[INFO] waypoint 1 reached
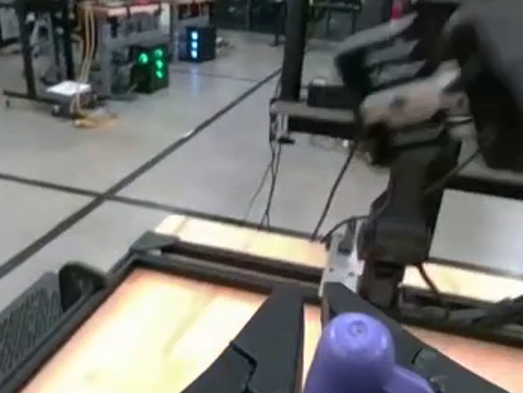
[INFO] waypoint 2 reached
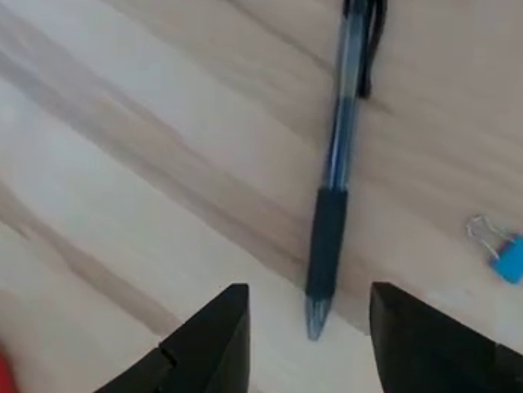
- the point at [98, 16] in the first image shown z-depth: 453 centimeters.
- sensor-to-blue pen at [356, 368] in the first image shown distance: 7 centimeters.
